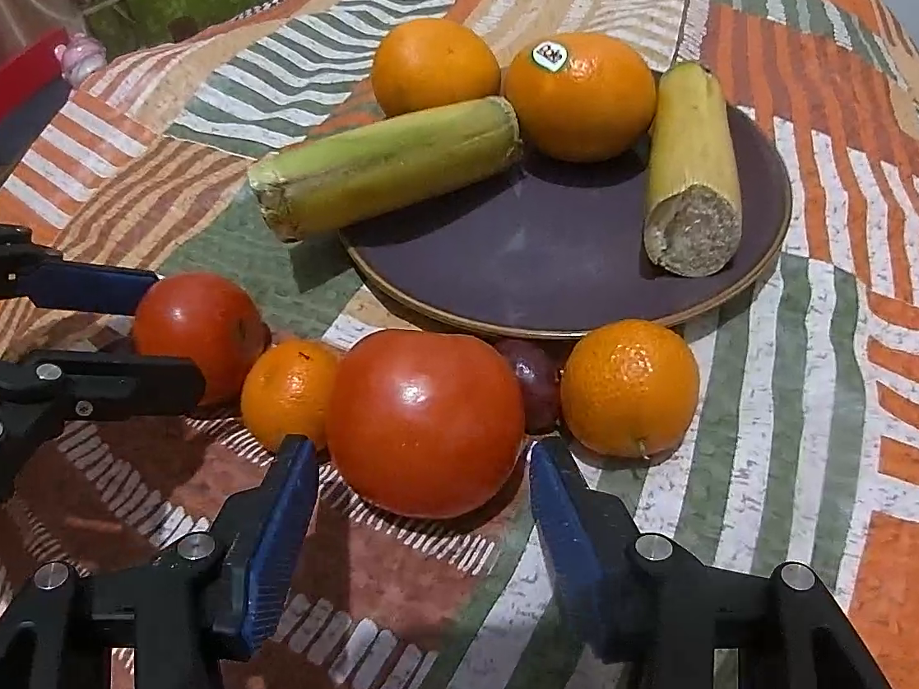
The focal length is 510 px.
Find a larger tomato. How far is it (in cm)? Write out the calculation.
Location: (424, 421)
Opposite edges: (328, 416), (523, 433)
Apparent span = sqrt((523 - 328)^2 + (433 - 416)^2) = 196 px
Physical span: about 4.6 cm
Depth = focal length * physical span / apparent span = 510 * 4.6 / 196 = 12.0 cm
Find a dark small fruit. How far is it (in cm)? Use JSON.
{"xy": [533, 365], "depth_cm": 14.0}
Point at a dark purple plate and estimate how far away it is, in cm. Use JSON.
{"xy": [533, 251], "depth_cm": 18.4}
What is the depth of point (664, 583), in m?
0.066
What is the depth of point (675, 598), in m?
0.063
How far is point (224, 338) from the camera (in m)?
0.153
